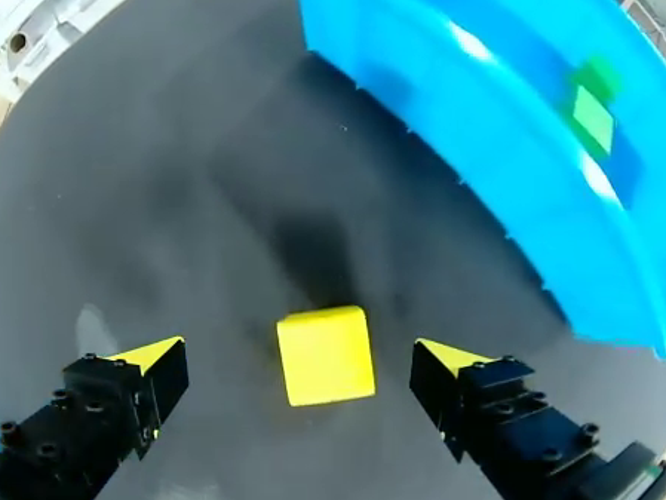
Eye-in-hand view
[request] What's the z-distance of the yellow cube seen at (325, 353) from the camera?
1. 4.0 in
2. 2.5 in
3. 1.6 in
[reply] 1
[request] Is the surface at (192, 322) nearer to the point the photo was taken from than the surface at (537, 217)?
1. Yes
2. No
[reply] 2
[request] Compute the depth difference, the surface at (122, 15) minus the surface at (226, 352).
1. 0.5 in
2. 0.9 in
[reply] 2
[request] Tell me: the surface at (292, 293) or the surface at (475, 91), which is nearer the camera?
1. the surface at (475, 91)
2. the surface at (292, 293)
[reply] 1
